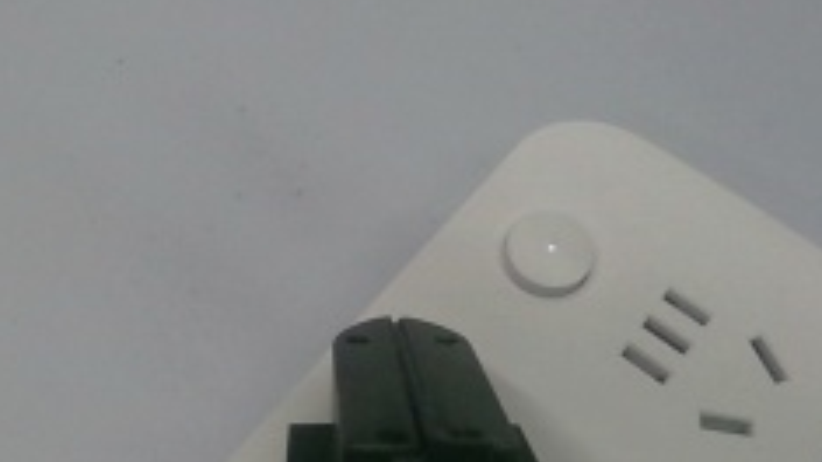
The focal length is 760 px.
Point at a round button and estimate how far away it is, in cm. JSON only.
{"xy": [550, 250], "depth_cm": 12.1}
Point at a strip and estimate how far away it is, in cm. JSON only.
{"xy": [687, 372], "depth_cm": 11.4}
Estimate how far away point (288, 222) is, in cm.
16.0
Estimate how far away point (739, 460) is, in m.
0.11
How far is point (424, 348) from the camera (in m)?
0.09
